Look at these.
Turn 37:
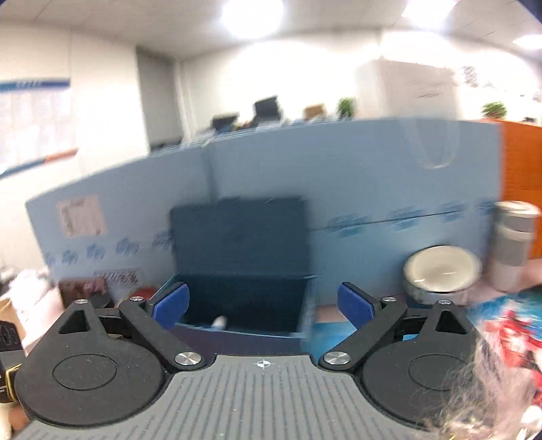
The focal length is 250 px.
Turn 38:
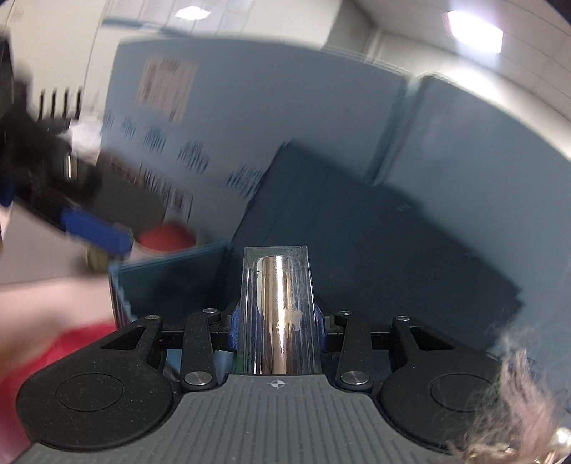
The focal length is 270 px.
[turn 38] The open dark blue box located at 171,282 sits 204 millimetres from the camera.
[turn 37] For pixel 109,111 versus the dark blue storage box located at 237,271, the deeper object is pixel 109,111.
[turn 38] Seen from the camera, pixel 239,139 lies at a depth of 240 millimetres.
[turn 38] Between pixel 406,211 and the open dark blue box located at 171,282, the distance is 181 millimetres.
